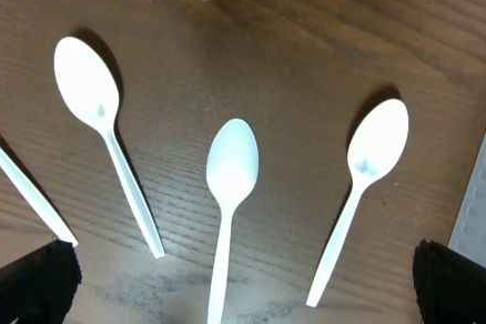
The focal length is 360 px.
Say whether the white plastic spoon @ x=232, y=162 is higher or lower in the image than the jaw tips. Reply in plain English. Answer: In the image, the white plastic spoon @ x=232, y=162 appears higher than the jaw tips.
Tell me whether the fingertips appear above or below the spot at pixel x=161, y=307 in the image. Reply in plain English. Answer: The fingertips appear above the spot at pixel x=161, y=307 in the image.
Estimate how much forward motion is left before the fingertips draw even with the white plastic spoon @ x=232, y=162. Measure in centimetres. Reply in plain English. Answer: Around 15.3 centimetres forward.
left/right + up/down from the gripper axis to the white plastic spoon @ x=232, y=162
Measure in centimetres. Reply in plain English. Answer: In the tool frame, pointing the fingers straight at the white plastic spoon @ x=232, y=162 calls for a shift of 0.6 centimetres left and 6.0 centimetres down.
